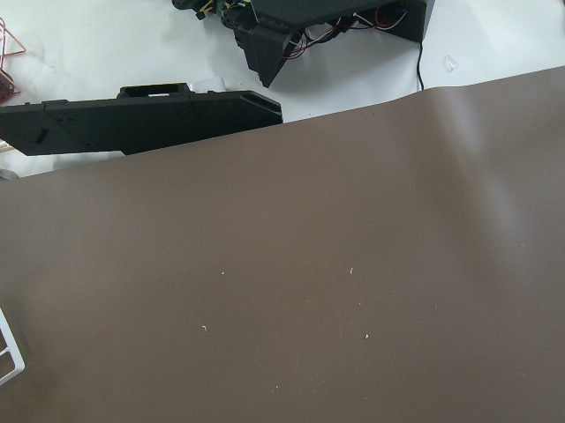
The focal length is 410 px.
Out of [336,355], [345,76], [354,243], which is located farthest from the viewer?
[345,76]

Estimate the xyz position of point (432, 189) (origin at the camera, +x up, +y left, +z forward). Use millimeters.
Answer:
(28, -176, 485)

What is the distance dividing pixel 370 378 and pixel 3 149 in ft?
2.185

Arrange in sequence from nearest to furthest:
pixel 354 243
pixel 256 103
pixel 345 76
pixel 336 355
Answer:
pixel 336 355 < pixel 354 243 < pixel 256 103 < pixel 345 76

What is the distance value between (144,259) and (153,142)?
0.615ft

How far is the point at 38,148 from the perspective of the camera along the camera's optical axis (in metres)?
0.605

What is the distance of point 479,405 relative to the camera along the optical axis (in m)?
0.411

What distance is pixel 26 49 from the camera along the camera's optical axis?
2.428ft

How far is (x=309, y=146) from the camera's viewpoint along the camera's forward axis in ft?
1.695

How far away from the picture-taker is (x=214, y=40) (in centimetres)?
70.8

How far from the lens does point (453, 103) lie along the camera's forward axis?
51.6cm

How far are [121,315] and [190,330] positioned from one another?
0.084 m

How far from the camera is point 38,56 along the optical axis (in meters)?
0.733

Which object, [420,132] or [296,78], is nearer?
[420,132]

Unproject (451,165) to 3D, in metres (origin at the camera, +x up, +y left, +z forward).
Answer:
(0.059, -0.202, 0.493)

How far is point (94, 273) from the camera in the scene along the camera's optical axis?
489mm

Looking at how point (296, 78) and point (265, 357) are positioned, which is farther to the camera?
point (296, 78)

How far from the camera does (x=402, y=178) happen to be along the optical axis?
493mm

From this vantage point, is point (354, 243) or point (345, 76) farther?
point (345, 76)

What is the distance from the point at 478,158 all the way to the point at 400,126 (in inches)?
3.95

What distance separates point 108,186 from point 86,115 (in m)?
0.094

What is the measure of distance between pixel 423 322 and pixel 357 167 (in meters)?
0.194

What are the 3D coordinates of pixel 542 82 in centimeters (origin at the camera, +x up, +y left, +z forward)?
(16.7, -32.8, 51.7)
